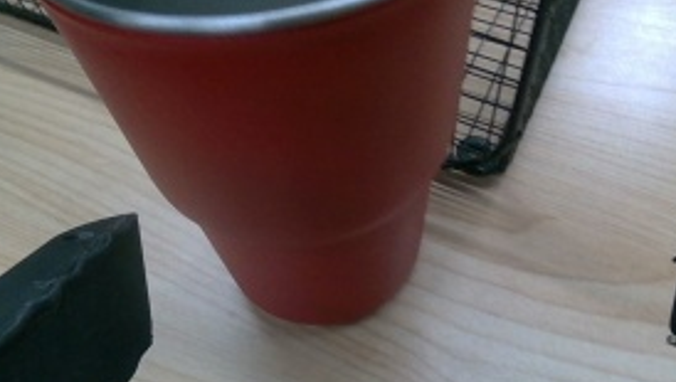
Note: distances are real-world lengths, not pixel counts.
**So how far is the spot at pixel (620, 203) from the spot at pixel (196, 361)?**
16.7 centimetres

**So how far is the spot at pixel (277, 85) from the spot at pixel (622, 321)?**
15.3 centimetres

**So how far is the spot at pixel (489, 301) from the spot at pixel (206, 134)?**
12.8 centimetres

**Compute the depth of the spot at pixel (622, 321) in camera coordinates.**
17.6 centimetres

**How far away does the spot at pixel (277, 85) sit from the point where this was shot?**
8.3 centimetres

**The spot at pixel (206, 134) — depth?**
9.3 centimetres

